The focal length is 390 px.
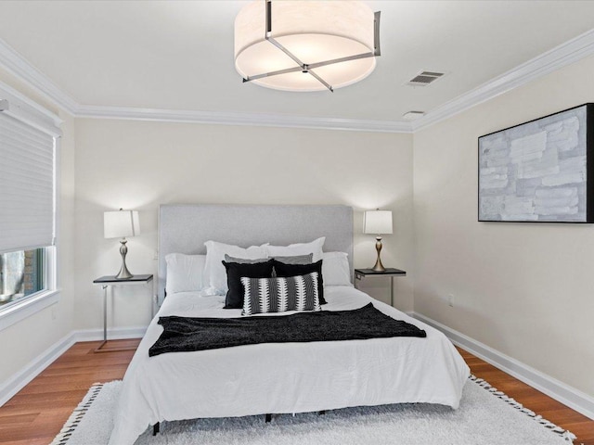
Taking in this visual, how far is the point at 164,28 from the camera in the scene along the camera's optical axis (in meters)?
2.54

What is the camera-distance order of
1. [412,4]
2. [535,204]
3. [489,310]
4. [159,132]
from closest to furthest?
[412,4] → [535,204] → [489,310] → [159,132]

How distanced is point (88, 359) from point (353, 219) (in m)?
3.23

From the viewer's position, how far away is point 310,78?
2.08 metres

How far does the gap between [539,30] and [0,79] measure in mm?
3822

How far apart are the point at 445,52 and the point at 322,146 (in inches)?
83.1

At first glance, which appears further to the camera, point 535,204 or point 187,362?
point 535,204

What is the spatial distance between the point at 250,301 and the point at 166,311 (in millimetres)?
703

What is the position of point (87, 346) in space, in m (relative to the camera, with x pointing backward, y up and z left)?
(-4.18, -1.32, 2.23)

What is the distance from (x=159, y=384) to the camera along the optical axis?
2.30 m

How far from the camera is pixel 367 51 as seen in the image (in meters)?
1.77

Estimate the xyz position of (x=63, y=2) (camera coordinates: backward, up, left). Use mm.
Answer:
(-2252, 1263, 1337)

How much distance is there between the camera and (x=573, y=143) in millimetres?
2781

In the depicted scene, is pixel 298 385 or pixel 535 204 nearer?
pixel 298 385

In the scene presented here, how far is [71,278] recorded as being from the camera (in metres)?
4.27

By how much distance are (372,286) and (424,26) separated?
3.21 meters

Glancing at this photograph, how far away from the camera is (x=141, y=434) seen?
2.36 meters

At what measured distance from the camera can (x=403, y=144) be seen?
506 cm

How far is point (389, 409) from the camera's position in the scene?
2738 millimetres

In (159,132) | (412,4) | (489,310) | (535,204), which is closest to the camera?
(412,4)

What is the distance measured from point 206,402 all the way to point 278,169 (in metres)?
2.96

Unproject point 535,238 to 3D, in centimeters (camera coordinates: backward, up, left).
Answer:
(-317, -13, -192)

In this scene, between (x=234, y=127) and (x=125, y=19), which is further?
(x=234, y=127)
